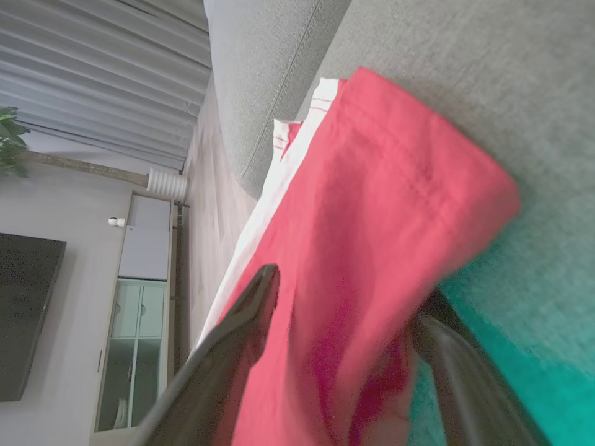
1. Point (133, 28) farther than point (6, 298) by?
0.95 m
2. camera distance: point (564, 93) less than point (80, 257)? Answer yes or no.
Yes
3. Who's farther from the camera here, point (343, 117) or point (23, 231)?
Point (23, 231)
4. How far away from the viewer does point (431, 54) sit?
0.11 m
